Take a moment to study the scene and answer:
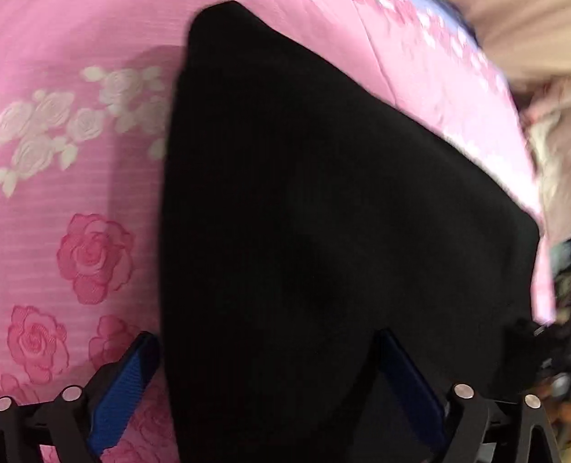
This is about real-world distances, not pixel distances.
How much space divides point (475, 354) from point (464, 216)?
0.099 meters

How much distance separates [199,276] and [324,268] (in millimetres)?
54

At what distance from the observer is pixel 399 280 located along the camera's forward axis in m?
0.138

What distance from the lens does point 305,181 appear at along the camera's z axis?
0.129 meters

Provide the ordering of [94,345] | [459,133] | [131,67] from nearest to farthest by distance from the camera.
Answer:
[94,345] → [131,67] → [459,133]

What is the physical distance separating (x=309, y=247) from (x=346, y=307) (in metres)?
0.033

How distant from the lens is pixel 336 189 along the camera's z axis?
0.440 ft

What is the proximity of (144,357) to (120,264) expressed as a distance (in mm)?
40

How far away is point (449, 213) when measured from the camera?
0.529ft

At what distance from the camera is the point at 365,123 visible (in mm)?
150

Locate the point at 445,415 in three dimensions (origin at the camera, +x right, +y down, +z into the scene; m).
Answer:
(0.050, 0.054, 0.062)

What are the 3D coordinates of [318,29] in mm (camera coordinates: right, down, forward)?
(30, -170, 190)

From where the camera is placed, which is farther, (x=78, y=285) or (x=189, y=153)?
(x=189, y=153)

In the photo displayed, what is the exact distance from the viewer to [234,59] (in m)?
0.133

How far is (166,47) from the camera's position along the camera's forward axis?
13.0cm

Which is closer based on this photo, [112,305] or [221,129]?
[112,305]

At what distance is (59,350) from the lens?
0.082m

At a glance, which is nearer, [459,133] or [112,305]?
[112,305]

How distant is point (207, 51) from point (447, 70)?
351 millimetres

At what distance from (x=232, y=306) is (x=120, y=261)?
2.03 inches

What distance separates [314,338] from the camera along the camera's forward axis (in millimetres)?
116

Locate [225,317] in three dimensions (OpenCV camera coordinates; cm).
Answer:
(-2.4, 3.4, 10.7)

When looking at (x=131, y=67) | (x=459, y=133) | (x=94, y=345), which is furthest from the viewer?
(x=459, y=133)
